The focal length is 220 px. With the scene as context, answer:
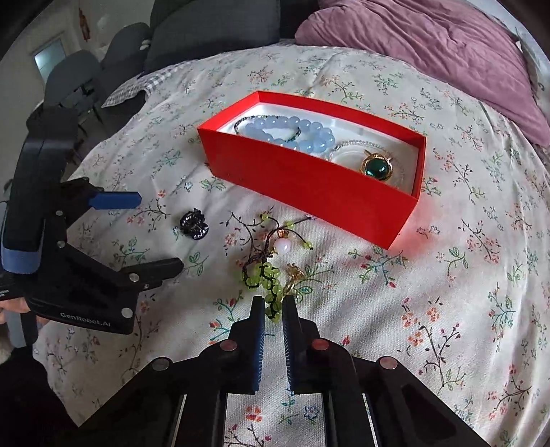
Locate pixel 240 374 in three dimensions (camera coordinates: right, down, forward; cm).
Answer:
(-1.2, 5.2, 6.4)

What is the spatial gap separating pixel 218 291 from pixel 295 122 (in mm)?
158

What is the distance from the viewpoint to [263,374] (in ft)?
0.363

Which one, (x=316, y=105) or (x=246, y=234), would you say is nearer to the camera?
(x=246, y=234)

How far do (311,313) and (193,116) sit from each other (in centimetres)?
32.5

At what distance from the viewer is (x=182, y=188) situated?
20.4 cm

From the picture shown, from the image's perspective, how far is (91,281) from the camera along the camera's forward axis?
0.093m

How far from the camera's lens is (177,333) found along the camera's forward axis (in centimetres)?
12.5

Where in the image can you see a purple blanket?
(434,47)

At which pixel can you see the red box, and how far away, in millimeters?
(319, 183), 146 millimeters

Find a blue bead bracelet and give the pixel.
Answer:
[291, 131]

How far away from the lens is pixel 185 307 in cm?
13.8

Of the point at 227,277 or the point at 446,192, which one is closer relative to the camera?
the point at 227,277

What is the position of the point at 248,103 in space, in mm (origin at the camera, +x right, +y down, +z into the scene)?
(-28, -129, 210)

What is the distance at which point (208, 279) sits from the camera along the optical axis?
0.495 ft

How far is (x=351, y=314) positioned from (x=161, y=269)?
0.439 ft

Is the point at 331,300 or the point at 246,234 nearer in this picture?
the point at 331,300

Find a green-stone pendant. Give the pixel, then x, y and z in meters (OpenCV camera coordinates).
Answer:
(377, 167), at (0.071, -0.040, 0.141)

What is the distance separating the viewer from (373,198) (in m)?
0.127

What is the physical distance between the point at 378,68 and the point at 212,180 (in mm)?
359

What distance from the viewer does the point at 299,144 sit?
169 mm
